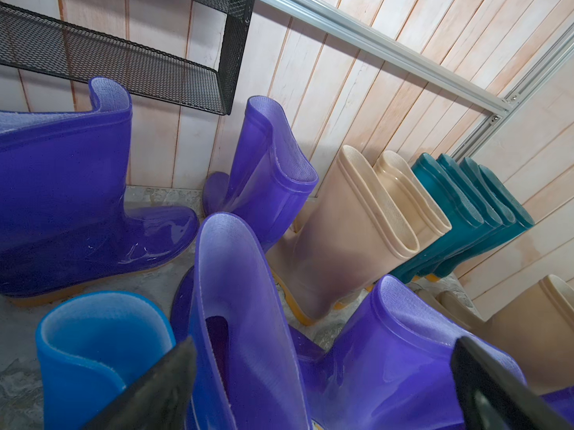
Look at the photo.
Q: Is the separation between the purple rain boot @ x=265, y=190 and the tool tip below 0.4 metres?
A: Yes
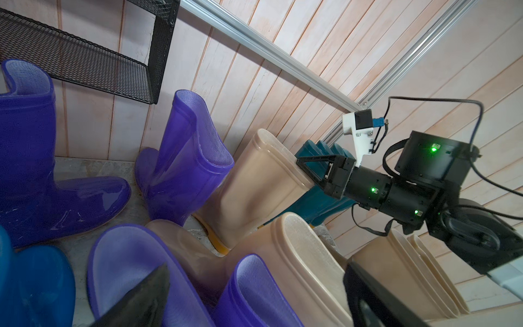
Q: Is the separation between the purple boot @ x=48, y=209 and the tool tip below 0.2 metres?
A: No
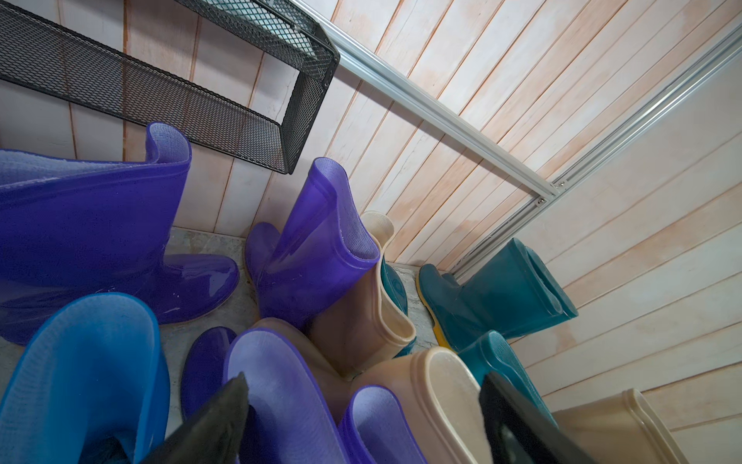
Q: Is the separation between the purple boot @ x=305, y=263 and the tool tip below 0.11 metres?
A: No
